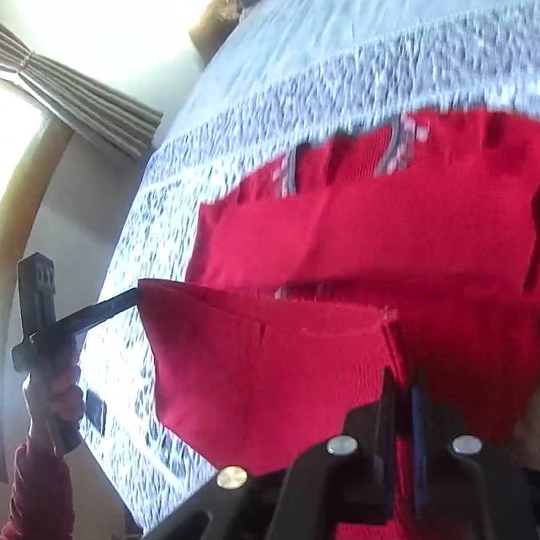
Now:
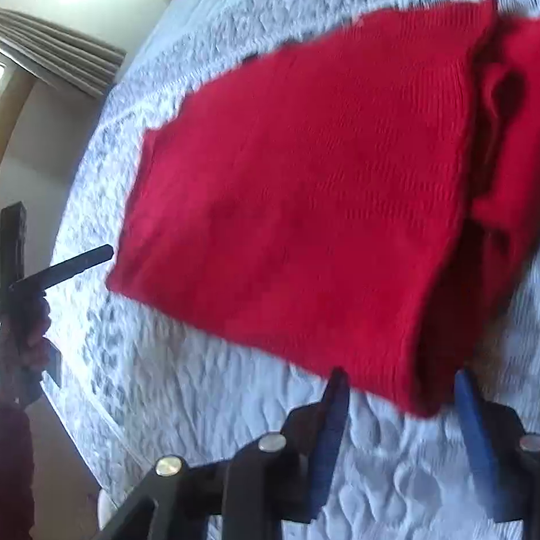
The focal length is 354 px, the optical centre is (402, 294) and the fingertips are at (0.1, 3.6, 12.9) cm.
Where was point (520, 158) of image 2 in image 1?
out of view
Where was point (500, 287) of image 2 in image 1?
out of view
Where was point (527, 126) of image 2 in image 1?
out of view
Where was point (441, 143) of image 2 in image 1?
[493, 248]
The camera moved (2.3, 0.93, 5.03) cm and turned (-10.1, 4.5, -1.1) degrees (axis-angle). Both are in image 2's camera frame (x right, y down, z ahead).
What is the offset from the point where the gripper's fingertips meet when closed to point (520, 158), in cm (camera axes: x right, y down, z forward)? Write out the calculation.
Match in image 1: out of view, so can't triangulate
Estimated depth ≈ 15.5 cm
Right of the camera ≈ 5.7 cm
Down from the camera ≈ -6.5 cm
From the fingertips = (right, down, depth) − fingertips = (5.7, -6.5, 15.5) − (0.1, 3.6, 12.9) = (5.6, -10.1, 2.6) cm
Is that point where the fingertips would close? no
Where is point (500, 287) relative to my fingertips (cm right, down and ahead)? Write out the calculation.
Match in image 1: out of view, so can't triangulate
Estimated depth ≈ 15.9 cm
Right of the camera = (x − centre x) × depth ÷ focal length = (500 − 402) × 15.9 ÷ 354 = 4.4 cm
Down from the camera = (y − centre y) × depth ÷ focal length = (287 − 294) × 15.9 ÷ 354 = -0.3 cm
From the fingertips = (right, down, depth) − fingertips = (4.4, -0.3, 15.9) − (0.1, 3.6, 12.9) = (4.3, -3.9, 3.0) cm
Is that point where the fingertips would close? no
